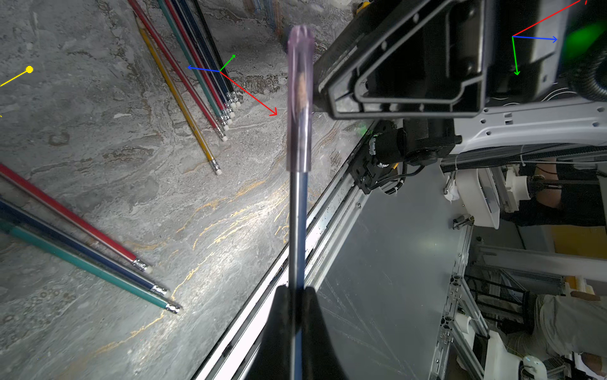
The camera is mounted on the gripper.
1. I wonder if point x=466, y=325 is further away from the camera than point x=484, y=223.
no
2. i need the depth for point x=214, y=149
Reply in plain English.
Point x=214, y=149 sits about 10.5 inches away.
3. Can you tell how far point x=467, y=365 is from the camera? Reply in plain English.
Roughly 24.1 inches.
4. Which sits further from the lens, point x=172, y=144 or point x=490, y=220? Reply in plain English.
Point x=490, y=220, I'd say.
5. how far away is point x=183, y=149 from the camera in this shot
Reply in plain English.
About 9.7 inches from the camera.
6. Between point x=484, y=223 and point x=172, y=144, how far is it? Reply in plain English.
The distance is about 36.9 inches.
